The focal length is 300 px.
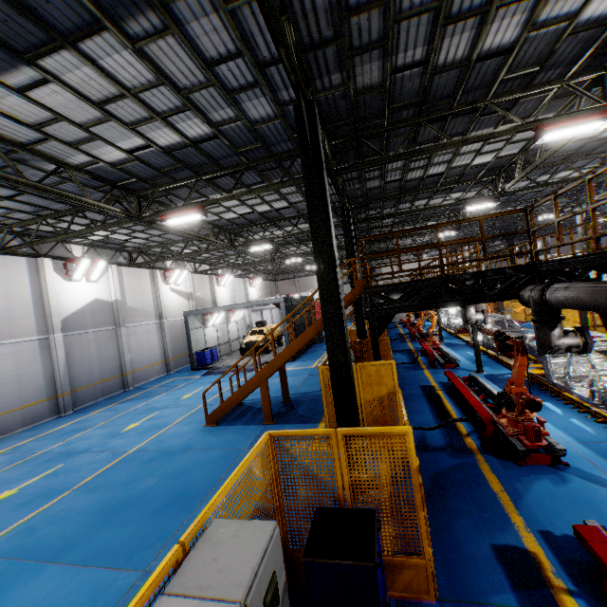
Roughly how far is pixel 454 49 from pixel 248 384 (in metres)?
10.8

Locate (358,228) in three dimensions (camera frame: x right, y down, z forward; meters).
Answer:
(4.27, -5.90, 23.77)

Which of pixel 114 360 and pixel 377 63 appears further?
pixel 114 360

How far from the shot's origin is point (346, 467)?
4117 mm

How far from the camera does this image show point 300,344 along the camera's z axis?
10.2m

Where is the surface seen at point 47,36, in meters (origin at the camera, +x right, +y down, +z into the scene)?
(-4.42, -4.62, 5.25)

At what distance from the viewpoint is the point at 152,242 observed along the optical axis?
19.4 m

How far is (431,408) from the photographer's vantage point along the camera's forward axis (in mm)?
9953

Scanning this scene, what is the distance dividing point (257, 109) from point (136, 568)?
396 inches

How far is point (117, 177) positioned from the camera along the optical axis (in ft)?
34.6

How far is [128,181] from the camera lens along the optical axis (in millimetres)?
10789

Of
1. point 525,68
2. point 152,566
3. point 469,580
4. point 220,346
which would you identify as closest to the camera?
point 469,580

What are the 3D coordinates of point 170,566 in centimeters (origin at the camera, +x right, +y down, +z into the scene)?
(-100, 197, 227)

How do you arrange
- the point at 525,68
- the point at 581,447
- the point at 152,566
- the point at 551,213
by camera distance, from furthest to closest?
the point at 551,213, the point at 525,68, the point at 581,447, the point at 152,566

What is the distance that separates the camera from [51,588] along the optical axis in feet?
16.1

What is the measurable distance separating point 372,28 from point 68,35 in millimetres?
5543

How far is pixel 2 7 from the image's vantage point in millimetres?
4695

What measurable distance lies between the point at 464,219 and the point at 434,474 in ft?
19.5

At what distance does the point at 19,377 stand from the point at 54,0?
1508 cm

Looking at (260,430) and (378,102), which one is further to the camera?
(260,430)

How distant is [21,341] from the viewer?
45.9ft

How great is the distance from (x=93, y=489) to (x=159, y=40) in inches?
403
